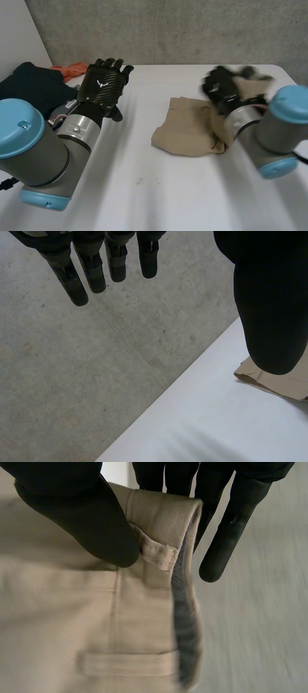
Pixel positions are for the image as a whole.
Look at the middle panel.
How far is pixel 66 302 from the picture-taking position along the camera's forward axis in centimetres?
62.4

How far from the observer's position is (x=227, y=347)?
24.41 inches

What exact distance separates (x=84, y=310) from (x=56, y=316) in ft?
0.30

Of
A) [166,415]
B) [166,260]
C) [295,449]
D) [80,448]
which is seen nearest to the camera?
[295,449]

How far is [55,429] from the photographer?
0.58m

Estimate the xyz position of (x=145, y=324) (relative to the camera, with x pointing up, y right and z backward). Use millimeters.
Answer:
(89, -31, -701)

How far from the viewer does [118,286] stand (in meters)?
0.68

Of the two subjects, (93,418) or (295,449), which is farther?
(93,418)

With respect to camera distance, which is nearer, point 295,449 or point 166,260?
point 295,449

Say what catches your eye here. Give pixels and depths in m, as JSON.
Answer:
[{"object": "tan garment", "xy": [276, 382], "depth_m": 0.322}]

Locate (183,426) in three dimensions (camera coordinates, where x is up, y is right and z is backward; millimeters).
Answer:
(-174, 64, -417)

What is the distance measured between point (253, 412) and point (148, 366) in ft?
1.39

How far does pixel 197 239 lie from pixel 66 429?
88.6cm

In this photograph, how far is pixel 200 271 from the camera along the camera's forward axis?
795 mm

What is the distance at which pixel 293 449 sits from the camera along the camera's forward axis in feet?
0.73

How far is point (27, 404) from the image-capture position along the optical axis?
22.19 inches

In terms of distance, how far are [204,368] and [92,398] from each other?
1.251 ft

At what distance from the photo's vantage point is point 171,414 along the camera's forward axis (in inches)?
19.95
